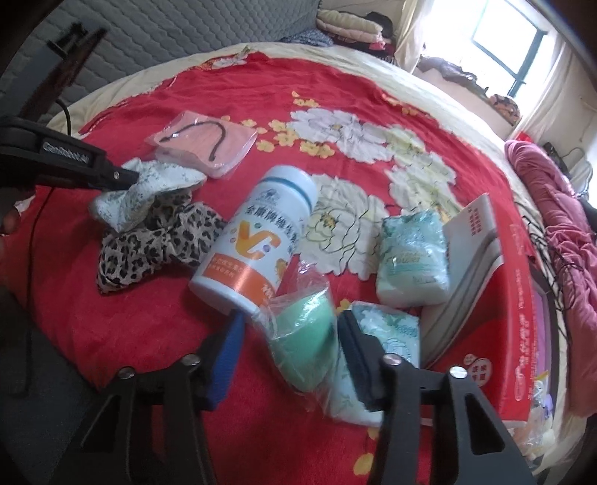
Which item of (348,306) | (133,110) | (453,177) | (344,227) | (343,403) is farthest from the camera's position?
(453,177)

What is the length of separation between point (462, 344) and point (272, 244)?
0.429 feet

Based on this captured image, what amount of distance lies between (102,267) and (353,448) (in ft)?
0.652

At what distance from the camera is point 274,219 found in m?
0.137

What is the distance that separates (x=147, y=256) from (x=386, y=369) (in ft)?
0.464

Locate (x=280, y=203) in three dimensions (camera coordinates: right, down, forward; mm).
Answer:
(-8, -33, 143)

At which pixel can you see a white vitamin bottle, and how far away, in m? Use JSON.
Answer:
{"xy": [258, 243], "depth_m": 0.127}

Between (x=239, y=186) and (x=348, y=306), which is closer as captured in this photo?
(x=348, y=306)

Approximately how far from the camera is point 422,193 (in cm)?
25.6

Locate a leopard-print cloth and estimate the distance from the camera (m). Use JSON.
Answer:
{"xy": [157, 243], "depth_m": 0.126}

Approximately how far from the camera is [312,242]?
0.180 meters

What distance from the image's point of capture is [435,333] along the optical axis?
131 mm

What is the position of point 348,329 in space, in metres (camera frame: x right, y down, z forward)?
(0.025, 0.033, 0.099)

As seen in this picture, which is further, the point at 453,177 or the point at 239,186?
the point at 453,177

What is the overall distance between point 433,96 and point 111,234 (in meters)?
1.342

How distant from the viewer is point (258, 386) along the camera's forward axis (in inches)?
4.67

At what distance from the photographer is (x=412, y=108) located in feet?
1.493

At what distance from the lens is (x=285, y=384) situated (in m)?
0.122

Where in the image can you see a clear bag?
(306, 336)

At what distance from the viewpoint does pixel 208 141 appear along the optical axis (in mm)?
198

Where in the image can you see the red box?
(511, 317)
